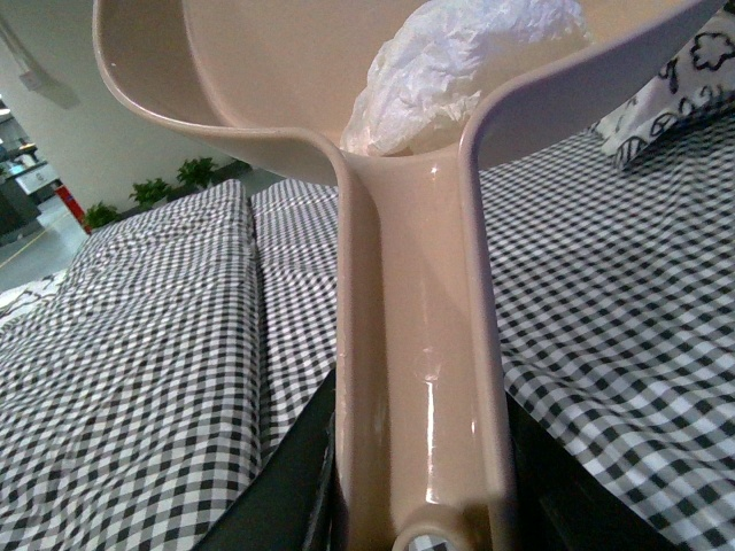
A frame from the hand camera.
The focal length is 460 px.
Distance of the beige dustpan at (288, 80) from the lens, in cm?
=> 20.0cm.
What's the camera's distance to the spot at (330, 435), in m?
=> 0.077m.
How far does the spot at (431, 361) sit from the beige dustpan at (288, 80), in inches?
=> 6.3in.
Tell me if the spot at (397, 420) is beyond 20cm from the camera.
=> No.
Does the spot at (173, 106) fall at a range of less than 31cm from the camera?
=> Yes.
